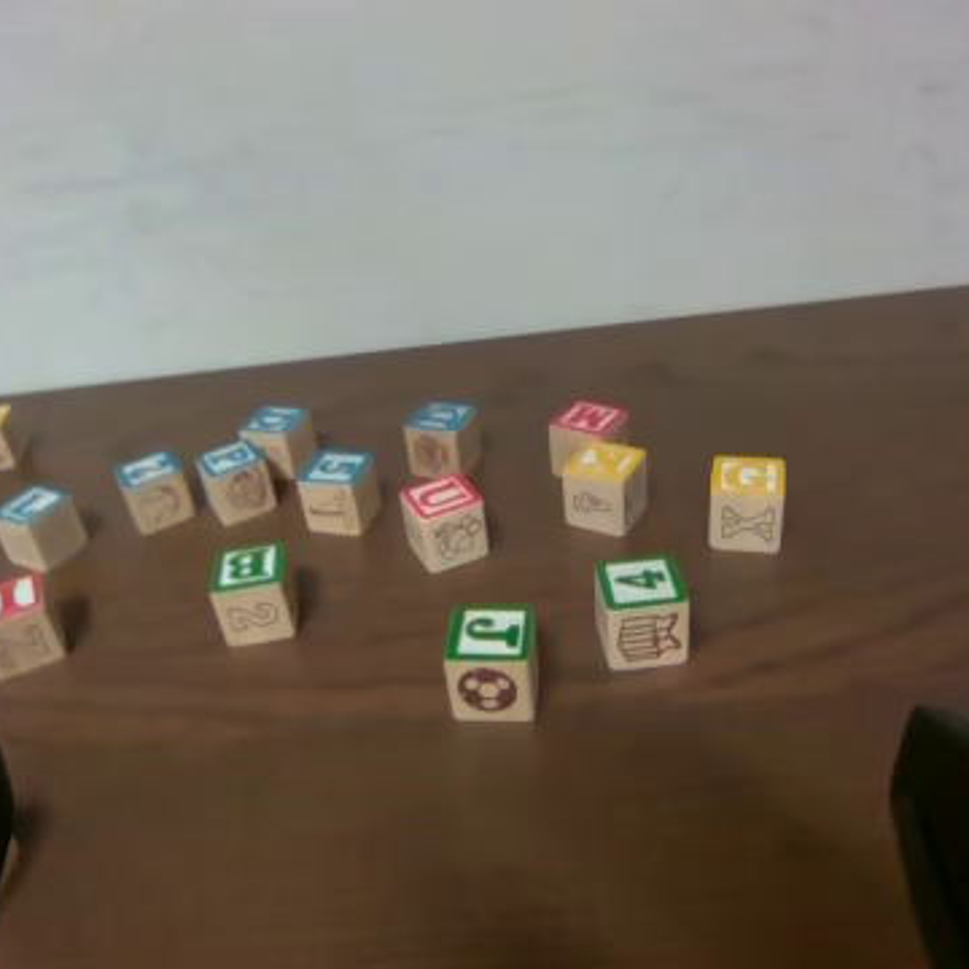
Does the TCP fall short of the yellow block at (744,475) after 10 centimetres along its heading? yes
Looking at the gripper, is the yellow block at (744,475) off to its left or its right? right
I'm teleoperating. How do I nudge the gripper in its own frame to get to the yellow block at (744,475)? right 13.3 centimetres, then down 8.3 centimetres, then forward 27.3 centimetres
